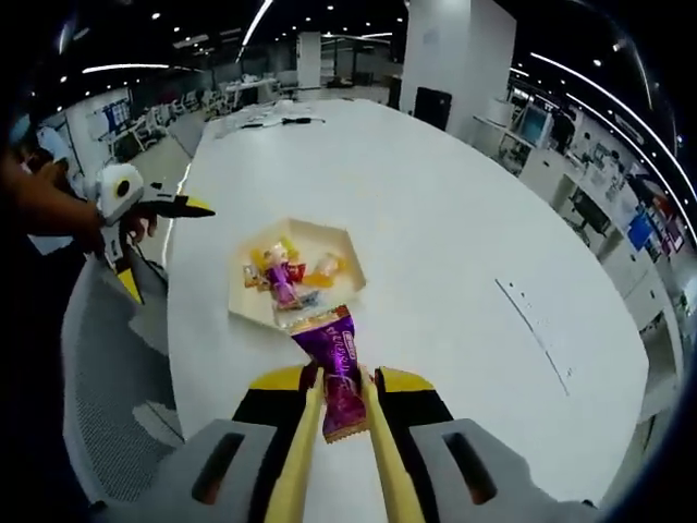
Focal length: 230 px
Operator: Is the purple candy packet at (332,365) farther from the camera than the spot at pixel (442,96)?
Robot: nope
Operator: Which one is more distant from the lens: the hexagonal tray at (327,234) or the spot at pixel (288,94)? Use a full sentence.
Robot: Of the hexagonal tray at (327,234) and the spot at pixel (288,94), the more remote from the camera is the spot at pixel (288,94).
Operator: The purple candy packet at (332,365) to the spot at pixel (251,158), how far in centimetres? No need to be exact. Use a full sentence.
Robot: A string stretched from the purple candy packet at (332,365) to the spot at pixel (251,158) would measure 74 cm.
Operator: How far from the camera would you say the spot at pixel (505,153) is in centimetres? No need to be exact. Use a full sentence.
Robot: The camera's distance to the spot at pixel (505,153) comes out to 245 cm.
